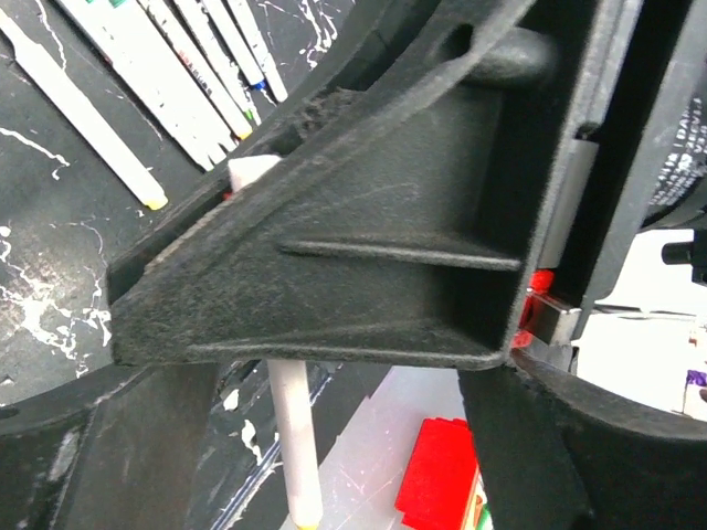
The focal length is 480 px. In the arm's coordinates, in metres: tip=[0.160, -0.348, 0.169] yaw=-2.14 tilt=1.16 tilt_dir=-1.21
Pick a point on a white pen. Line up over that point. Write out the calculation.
White pen: at (32, 57)
Going straight down, the gripper lands at: (90, 298)
Offset right in the image ≈ -0.027 m
Offset up in the image ≈ 0.111 m
Image right, in the arm's axes = (cos(yaw), sin(yaw)) = (cos(-2.14), sin(-2.14)) = (-0.539, -0.842)
Image up, in the arm's axes = (-sin(yaw), cos(yaw)) = (0.842, -0.539)
Move = offset right * image right + offset up * image up = -0.027 * (-0.539, -0.842) + 0.111 * (0.842, -0.539) = (0.108, -0.037) m
Goal = tip + move = (0.160, -0.348) + (0.108, -0.037) = (0.268, -0.385) m
Length of the move = sqrt(0.108^2 + (-0.037)^2) = 0.114 m
Lined up to begin with (within 0.02 m)? 0.114 >= 0.02, so no
